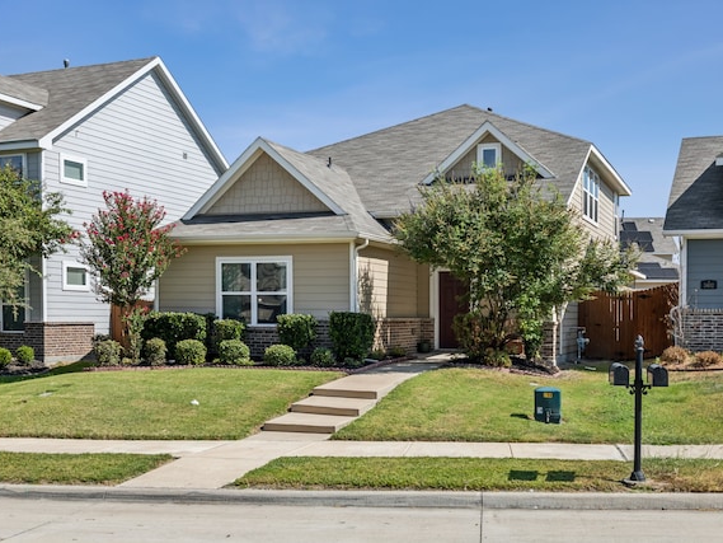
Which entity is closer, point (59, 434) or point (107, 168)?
point (59, 434)

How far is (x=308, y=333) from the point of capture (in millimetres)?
18947

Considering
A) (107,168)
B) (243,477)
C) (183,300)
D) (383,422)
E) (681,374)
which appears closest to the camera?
(243,477)

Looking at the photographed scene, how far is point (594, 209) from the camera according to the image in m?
24.7

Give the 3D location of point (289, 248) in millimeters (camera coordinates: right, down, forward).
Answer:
(-1763, -557, 20028)

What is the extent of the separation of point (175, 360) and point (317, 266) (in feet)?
13.1

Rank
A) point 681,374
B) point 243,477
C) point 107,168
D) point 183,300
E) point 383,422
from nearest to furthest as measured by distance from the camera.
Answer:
point 243,477 → point 383,422 → point 681,374 → point 183,300 → point 107,168

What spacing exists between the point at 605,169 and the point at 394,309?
28.3ft

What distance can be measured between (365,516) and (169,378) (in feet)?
29.8

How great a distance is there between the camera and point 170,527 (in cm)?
797

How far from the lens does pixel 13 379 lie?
2012cm

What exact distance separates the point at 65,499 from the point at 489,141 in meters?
15.9

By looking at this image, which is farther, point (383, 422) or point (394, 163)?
point (394, 163)

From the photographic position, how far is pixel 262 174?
2149 centimetres

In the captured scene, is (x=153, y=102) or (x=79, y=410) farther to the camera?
(x=153, y=102)

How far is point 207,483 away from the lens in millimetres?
9411

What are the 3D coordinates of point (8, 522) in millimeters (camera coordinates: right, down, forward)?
(-3555, 2519, 8298)

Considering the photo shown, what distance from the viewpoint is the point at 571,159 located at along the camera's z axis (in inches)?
890

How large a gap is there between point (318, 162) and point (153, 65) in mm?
7363

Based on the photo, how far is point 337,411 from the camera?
13.7m

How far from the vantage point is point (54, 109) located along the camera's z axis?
82.2 ft

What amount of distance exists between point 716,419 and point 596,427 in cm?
185

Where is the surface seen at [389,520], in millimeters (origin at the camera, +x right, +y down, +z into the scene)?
(275, 2452, 8092)
